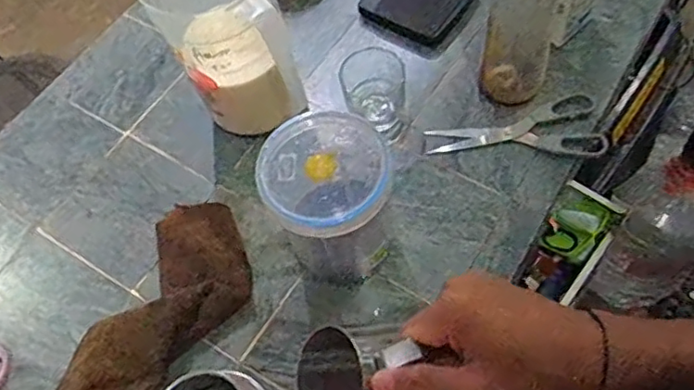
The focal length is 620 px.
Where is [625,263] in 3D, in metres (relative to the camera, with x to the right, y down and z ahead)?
(0.688, 0.169, 1.494)

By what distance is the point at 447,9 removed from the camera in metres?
0.804

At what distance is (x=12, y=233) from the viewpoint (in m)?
0.741

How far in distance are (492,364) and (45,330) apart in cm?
51.7

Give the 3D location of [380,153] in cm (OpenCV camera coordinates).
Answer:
(3.0, -3.7, 54.6)

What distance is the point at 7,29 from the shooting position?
2.396 metres

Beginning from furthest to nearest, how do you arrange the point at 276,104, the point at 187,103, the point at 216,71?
the point at 187,103 > the point at 276,104 > the point at 216,71

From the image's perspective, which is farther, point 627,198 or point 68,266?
point 627,198

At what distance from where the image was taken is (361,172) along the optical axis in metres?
0.538

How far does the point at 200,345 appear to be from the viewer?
0.645m

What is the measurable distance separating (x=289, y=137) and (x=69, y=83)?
1.426 feet

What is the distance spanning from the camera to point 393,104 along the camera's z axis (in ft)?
2.443

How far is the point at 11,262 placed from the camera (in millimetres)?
723

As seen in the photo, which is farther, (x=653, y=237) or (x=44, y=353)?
(x=653, y=237)

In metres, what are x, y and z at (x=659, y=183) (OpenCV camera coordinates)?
(0.630, -0.022, 1.218)

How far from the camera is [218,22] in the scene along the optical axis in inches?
23.14

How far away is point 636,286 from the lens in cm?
156.8

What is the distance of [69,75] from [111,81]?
0.216 ft

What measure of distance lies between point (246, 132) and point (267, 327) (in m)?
0.228

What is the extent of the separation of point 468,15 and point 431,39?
0.060m

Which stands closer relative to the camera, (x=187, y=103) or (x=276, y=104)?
(x=276, y=104)

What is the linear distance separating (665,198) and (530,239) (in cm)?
72.4

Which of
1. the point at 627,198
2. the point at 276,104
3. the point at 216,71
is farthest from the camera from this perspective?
the point at 627,198
